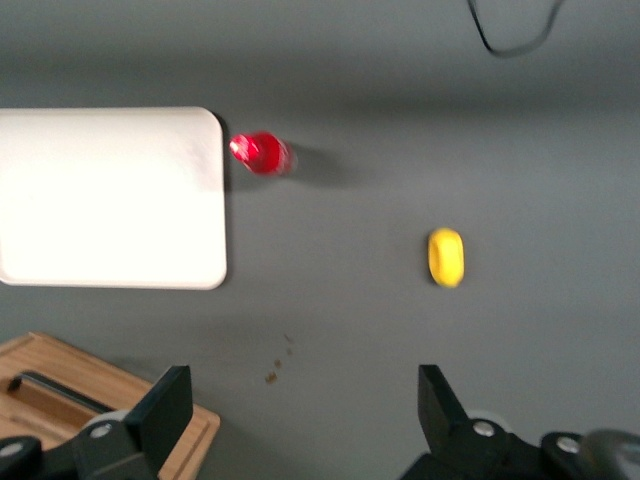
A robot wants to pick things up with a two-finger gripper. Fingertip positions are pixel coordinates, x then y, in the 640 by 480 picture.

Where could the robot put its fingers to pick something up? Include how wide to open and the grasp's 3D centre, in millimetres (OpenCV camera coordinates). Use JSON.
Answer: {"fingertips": [[423, 258], [465, 254]], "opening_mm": 62, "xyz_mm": [174, 23, 561]}

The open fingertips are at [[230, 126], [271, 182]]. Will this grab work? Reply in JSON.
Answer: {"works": true}

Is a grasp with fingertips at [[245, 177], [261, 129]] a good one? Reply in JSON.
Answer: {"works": true}

